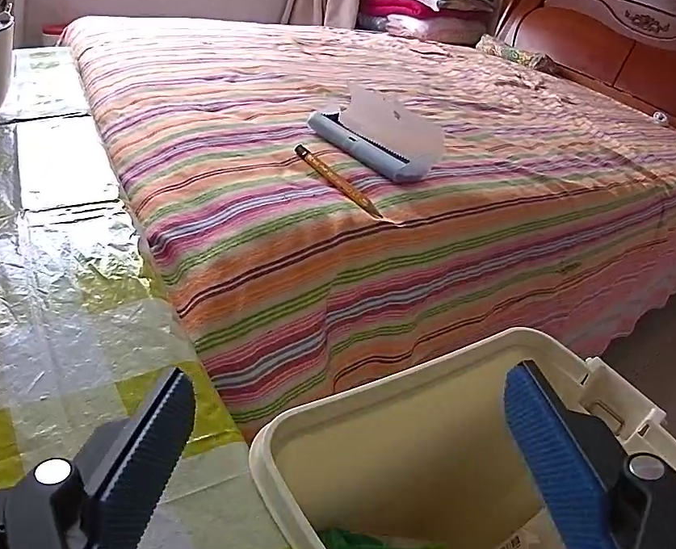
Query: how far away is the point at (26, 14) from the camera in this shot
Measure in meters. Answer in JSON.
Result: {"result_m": 1.910}
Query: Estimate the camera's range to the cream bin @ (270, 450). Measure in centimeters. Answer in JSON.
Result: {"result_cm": 19.7}
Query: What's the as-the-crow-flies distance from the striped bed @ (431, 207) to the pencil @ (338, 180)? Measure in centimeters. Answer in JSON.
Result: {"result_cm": 9.1}
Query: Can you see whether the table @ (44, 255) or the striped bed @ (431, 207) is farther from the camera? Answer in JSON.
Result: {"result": "striped bed"}
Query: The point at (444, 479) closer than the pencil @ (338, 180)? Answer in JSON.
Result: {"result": true}
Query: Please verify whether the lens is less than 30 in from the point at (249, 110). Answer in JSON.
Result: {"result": true}
